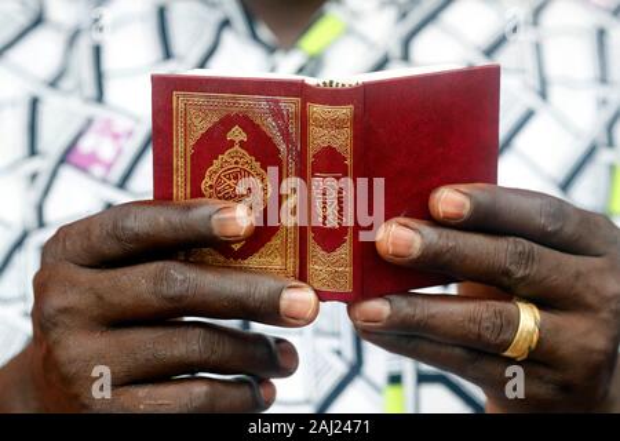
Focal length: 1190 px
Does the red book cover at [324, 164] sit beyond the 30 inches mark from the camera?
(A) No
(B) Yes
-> A
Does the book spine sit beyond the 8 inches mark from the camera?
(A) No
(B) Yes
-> B
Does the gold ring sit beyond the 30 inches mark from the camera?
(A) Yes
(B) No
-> B
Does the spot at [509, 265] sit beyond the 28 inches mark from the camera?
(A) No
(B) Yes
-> A
